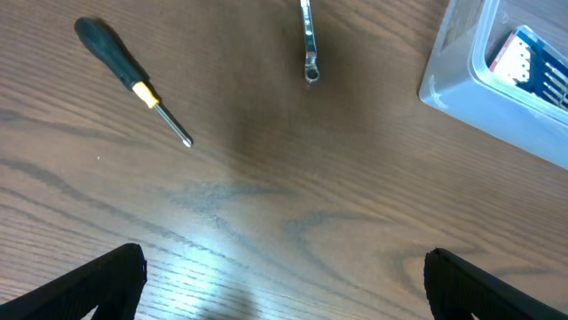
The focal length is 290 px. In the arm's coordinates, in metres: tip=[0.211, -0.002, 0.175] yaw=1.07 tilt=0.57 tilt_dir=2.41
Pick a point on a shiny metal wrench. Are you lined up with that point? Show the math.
Shiny metal wrench: at (311, 69)
Going straight down, the gripper lands at: (255, 213)
Offset right in the picture ≈ 0.053 m
Offset up in the picture ≈ 0.144 m
Picture right, in the arm's axes = (cos(yaw), sin(yaw)) = (cos(1.07), sin(1.07)) = (0.480, 0.877)
Picture up, in the arm's axes = (-sin(yaw), cos(yaw)) = (-0.877, 0.480)
Move = offset right × picture right + offset up × picture up = 0.053 × (0.480, 0.877) + 0.144 × (-0.877, 0.480) = (-0.101, 0.116) m
Goal = tip + move = (0.211, -0.002) + (-0.101, 0.116) = (0.110, 0.114) m
Distance to move = √((-0.101)² + 0.116²) = 0.154 m
Lined up (within 0.02 m)? 0.154 ≥ 0.02, so no
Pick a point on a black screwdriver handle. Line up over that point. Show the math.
Black screwdriver handle: at (93, 31)
Going straight down, the gripper lands at: (255, 213)
Offset right in the picture ≈ -0.149 m
Offset up in the picture ≈ 0.162 m
Picture right, in the arm's axes = (cos(yaw), sin(yaw)) = (cos(1.07), sin(1.07)) = (0.480, 0.877)
Picture up, in the arm's axes = (-sin(yaw), cos(yaw)) = (-0.877, 0.480)
Move = offset right × picture right + offset up × picture up = -0.149 × (0.480, 0.877) + 0.162 × (-0.877, 0.480) = (-0.214, -0.053) m
Goal = tip + move = (0.211, -0.002) + (-0.214, -0.053) = (-0.003, -0.055) m
Distance to move = √((-0.214)² + (-0.053)²) = 0.220 m
Lined up already (within 0.02 m)? 0.220 ≥ 0.02, so no
